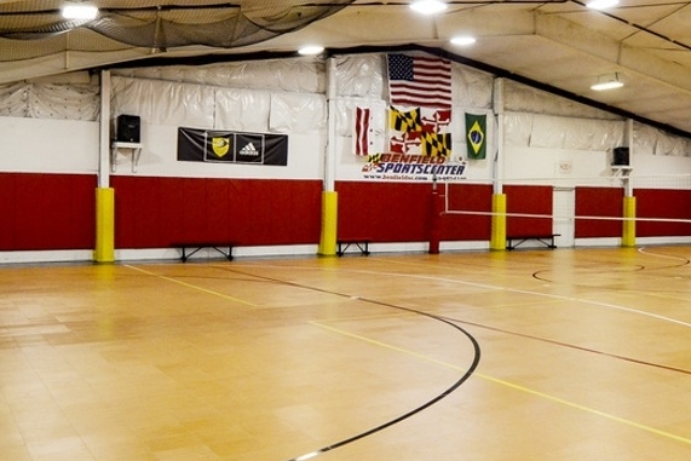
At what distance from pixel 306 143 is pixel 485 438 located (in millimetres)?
14701

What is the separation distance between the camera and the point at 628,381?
5.67 metres

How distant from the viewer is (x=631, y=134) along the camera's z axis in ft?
76.3

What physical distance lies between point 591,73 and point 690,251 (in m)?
6.42

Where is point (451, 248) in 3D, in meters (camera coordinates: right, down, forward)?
(2.90, 0.47, 20.65)

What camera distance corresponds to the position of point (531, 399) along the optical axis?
206 inches

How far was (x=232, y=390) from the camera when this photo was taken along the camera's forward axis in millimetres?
5755

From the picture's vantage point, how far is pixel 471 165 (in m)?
20.8

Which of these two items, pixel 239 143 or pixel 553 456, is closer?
pixel 553 456

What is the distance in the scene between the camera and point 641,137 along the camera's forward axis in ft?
77.4

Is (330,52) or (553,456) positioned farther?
(330,52)

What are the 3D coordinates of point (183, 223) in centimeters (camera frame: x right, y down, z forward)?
(-345, -20, 1758)

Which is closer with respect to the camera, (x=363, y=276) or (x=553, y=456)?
(x=553, y=456)

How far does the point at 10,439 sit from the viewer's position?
4.78m

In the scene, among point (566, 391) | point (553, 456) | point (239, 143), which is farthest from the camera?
point (239, 143)

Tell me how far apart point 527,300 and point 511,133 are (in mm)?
11685

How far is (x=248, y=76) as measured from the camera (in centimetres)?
1795

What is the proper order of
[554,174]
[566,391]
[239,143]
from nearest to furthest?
[566,391] < [239,143] < [554,174]

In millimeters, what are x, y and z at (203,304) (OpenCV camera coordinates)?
(-1770, 928, 10413)

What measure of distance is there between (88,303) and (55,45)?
517 centimetres

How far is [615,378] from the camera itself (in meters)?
5.79

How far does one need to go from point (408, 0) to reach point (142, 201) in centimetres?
752

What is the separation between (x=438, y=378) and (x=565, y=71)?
52.1 feet
